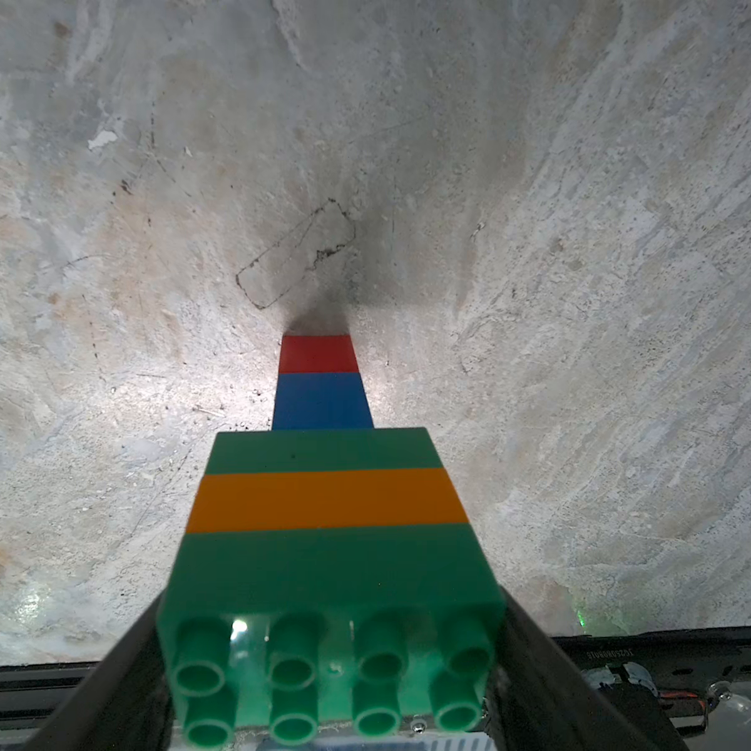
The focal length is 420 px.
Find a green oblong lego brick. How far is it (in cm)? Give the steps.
Pixel: (256, 452)
Endpoints: (210, 453), (433, 447)
Apparent size = √((433 − 210)² + (453 − 447)²) = 223 px
Actual size ≈ 6.3 cm
Distance from the camera = focal length × actual size ÷ apparent size = 420 × 6.3 ÷ 223 = 11.9 cm
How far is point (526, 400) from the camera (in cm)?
21.8
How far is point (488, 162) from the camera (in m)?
0.17
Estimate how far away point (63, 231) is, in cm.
17.3
